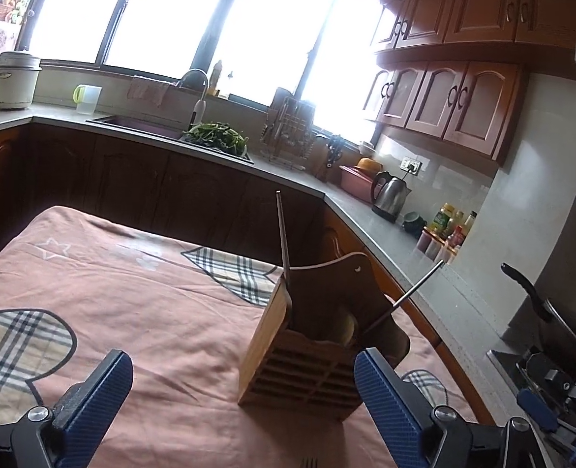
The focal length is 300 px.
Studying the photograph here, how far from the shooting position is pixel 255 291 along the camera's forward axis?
499 millimetres

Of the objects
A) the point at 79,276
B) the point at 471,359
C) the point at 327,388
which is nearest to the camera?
the point at 327,388

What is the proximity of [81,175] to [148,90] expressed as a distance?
68.9 cm

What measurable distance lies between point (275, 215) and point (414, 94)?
0.95 meters

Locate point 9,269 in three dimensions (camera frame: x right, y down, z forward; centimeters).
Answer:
(-36.6, 3.6, 27.5)

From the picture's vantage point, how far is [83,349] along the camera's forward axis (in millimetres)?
247

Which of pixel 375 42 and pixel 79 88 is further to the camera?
pixel 375 42

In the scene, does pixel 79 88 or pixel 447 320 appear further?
pixel 79 88

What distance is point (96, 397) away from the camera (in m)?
0.07

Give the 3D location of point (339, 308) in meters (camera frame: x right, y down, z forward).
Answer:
(0.055, 0.075, 0.305)

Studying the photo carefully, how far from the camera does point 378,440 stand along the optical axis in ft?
1.00

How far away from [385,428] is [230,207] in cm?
129.5

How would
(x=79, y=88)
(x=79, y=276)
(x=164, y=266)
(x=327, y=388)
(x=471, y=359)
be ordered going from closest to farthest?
(x=327, y=388) → (x=79, y=276) → (x=164, y=266) → (x=471, y=359) → (x=79, y=88)

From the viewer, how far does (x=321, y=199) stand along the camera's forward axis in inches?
54.56

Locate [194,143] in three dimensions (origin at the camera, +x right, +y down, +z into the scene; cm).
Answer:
(-42.4, -43.4, 133.9)

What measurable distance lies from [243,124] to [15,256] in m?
1.55

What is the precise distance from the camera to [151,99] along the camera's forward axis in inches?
58.90

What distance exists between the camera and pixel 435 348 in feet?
2.02

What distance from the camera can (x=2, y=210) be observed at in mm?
877

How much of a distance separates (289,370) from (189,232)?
1168 mm

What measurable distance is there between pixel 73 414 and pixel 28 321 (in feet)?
0.95

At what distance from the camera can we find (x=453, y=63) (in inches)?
42.24

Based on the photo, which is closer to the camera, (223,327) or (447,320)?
(223,327)
